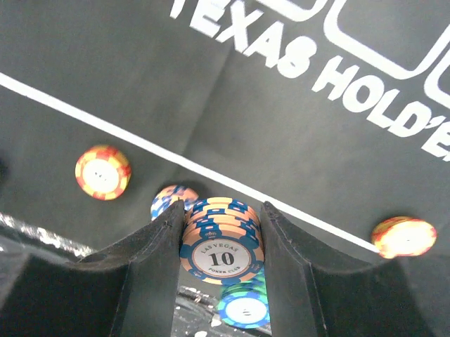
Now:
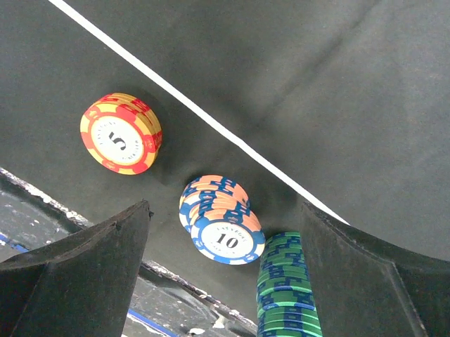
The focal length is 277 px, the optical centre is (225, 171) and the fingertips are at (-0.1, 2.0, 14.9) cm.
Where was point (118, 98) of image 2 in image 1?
[96, 147]
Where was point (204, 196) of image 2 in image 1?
[164, 201]
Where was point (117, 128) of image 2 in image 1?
[98, 168]
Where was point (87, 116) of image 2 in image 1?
[78, 165]
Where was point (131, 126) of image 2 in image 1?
[108, 163]
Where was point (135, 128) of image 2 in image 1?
[111, 164]
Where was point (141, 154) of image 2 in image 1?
[118, 182]
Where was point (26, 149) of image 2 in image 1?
[39, 202]
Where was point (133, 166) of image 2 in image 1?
[114, 191]
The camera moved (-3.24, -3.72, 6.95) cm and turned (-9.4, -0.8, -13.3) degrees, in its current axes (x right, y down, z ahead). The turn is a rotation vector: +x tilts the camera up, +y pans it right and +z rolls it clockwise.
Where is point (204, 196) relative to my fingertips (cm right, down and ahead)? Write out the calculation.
In image 1: (164, 201)
Lens distortion: small
Without the rotation = (164, 201) rotated by (9.4, 0.8, 13.3) degrees = (168, 141)
Disparity in y = 141 - 196 = -55 px
Pixels from centre = 141 - 171 = -30 px
Depth = (focal length × move down - pixels from centre × move ahead) / disparity = (277 × (-3.72) - (-30) × 6.95) / (-55) = (-1030.44 - (-208.5)) / (-55) = -821.94 / (-55) = 14.9 cm
Right of the camera = (x - centre x) × depth / focal length = (204 - 225) × 14.9 / 277 = -1.1 cm
Down from the camera = (y - centre y) × depth / focal length = (196 - 171) × 14.9 / 277 = 1.3 cm
Offset = (right, down, depth) - fingertips = (-1.1, 1.3, 14.9) - (-0.1, 2.0, 14.9) = (-1.0, -0.7, 0.0) cm
Is that point where the fingertips would close? yes
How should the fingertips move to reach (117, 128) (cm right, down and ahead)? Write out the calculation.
In image 1: (98, 168)
Lens distortion: small
Without the rotation = (98, 168) rotated by (9.4, 0.8, 13.3) degrees = (109, 93)
Disparity in y = 93 - 128 = -35 px
Pixels from centre = 93 - 171 = -78 px
Depth = (focal length × move down - pixels from centre × move ahead) / disparity = (277 × (-3.72) - (-78) × 6.95) / (-35) = (-1030.44 - (-542.1)) / (-35) = -488.34 / (-35) = 14.0 cm
Right of the camera = (x - centre x) × depth / focal length = (117 - 225) × 14.0 / 277 = -5.5 cm
Down from the camera = (y - centre y) × depth / focal length = (128 - 171) × 14.0 / 277 = -2.2 cm
Offset = (right, down, depth) - fingertips = (-5.5, -2.2, 14.0) - (-0.1, 2.0, 14.9) = (-5.4, -4.2, -0.9) cm
Is that point where the fingertips would close? no
